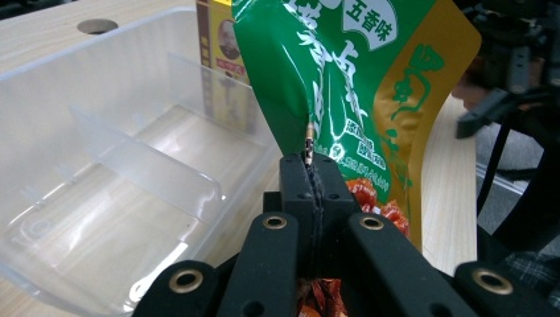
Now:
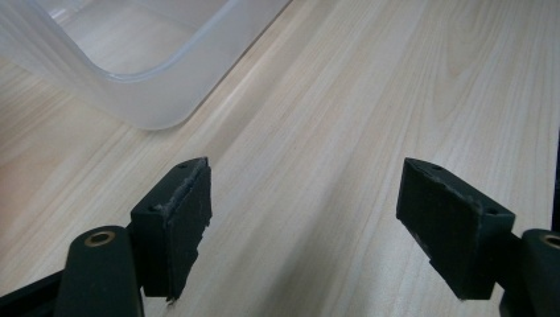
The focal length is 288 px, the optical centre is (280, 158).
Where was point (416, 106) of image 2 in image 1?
hidden
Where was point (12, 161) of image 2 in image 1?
out of view
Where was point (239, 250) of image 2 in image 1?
out of view
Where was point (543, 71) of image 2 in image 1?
[460, 244]
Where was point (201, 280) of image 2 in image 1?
out of view
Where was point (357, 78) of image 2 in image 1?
hidden
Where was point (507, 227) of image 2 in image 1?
on the gripper
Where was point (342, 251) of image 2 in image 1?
out of view
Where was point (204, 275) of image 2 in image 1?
out of view
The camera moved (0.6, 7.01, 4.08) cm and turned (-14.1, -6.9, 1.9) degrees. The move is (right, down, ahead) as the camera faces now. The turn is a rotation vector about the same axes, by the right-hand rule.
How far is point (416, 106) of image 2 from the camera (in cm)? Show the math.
Match in image 1: hidden, so can't triangulate
Depth ≈ 18.0 cm
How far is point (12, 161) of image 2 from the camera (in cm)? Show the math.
Match in image 1: out of view, so can't triangulate
Depth ≈ 14.8 cm
